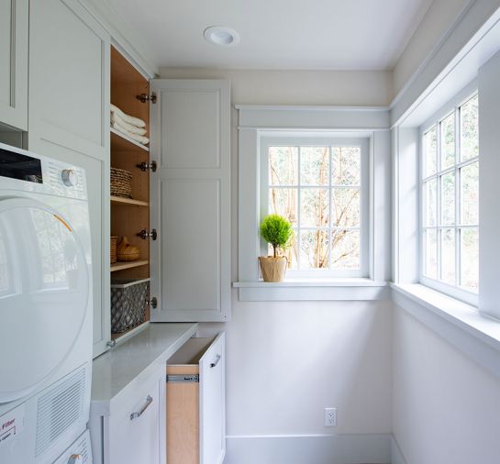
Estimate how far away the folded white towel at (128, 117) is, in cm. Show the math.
Edge pixels: (110, 108), (145, 126)
True span ≈ 20.6 cm
Span in pixels = sqrt((145 - 110)^2 + (126 - 108)^2) = 39 px
Focal length ≈ 320 px
Depth = focal length * true span / span in pixels = 320 * 20.6 / 39 = 169.0 cm
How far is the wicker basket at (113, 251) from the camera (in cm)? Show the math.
Edge pixels: (114, 235), (113, 263)
True span ≈ 14.6 cm
Span in pixels = sqrt((114 - 113)^2 + (263 - 235)^2) = 28 px
Depth = focal length * true span / span in pixels = 320 * 14.6 / 28 = 166.9 cm
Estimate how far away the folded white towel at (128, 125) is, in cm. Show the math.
Edge pixels: (110, 115), (145, 134)
True span ≈ 20.2 cm
Span in pixels = sqrt((145 - 110)^2 + (134 - 115)^2) = 40 px
Depth = focal length * true span / span in pixels = 320 * 20.2 / 40 = 161.6 cm
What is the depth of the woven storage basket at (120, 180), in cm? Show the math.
Edge pixels: (121, 168), (121, 197)
True span ≈ 14.7 cm
Span in pixels = 197 - 168 = 29 px
Depth = focal length * true span / span in pixels = 320 * 14.7 / 29 = 162.2 cm
